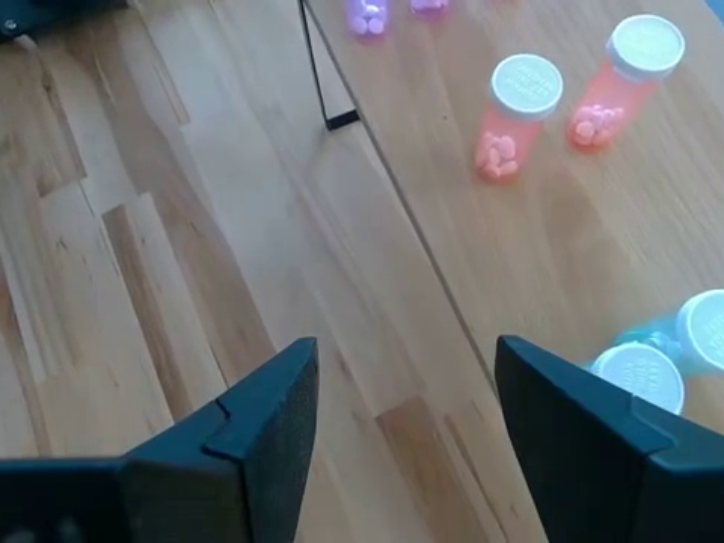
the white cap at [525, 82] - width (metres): 0.03
